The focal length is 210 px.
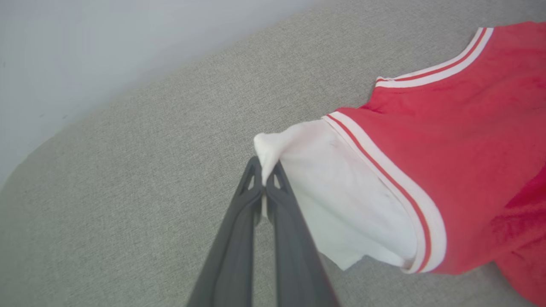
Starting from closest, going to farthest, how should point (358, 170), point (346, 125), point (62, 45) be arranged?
point (358, 170)
point (346, 125)
point (62, 45)

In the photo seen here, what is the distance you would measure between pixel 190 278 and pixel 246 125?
5.87 inches

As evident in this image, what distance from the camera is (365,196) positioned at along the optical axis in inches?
5.20

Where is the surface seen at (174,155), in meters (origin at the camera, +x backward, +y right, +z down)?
(-0.222, -0.103, 0.010)

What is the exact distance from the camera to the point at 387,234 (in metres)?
0.13

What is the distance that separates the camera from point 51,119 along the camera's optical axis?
0.40 meters

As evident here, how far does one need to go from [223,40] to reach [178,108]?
9.44 inches

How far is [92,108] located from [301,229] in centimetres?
52.7

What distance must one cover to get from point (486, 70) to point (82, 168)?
463mm

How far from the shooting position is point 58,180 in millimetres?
239

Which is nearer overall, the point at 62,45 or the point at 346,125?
the point at 346,125

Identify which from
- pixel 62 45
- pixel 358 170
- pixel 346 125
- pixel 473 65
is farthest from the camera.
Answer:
pixel 62 45

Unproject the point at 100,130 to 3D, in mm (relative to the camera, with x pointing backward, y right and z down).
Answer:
(-263, -221, -20)

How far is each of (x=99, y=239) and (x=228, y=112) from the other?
0.599ft

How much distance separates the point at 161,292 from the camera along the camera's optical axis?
0.17 meters

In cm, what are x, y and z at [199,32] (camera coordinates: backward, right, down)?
(-38.9, -13.5, -21.5)

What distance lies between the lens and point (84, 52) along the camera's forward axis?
0.33m

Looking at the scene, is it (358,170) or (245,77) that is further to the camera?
(245,77)

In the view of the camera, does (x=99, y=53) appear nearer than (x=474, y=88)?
No

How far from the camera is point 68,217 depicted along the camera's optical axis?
0.707 feet

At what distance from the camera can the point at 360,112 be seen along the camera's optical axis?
0.18 metres

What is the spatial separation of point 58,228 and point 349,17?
16.81 inches

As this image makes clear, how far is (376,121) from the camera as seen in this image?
7.02 inches
